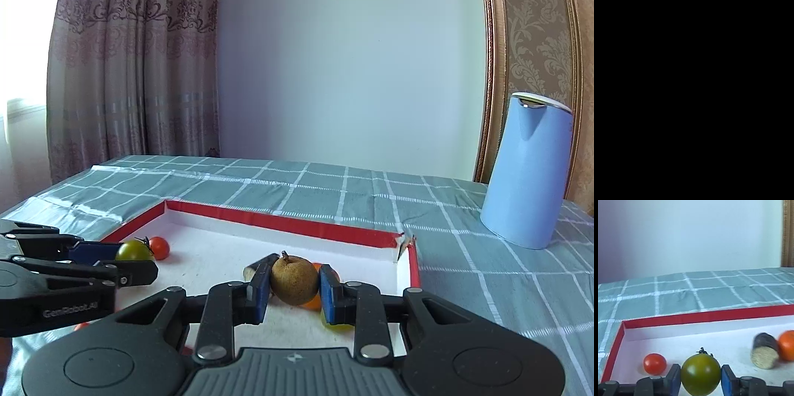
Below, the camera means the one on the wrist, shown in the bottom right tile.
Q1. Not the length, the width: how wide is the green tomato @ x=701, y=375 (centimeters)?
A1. To fit around the green tomato @ x=701, y=375, the fingers should spread 3.2 centimeters.

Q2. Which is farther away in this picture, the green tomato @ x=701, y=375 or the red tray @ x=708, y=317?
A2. Measured from the camera, the farther of the green tomato @ x=701, y=375 and the red tray @ x=708, y=317 is the red tray.

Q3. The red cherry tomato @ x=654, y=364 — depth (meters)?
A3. The red cherry tomato @ x=654, y=364 has a depth from the camera of 0.226 meters.

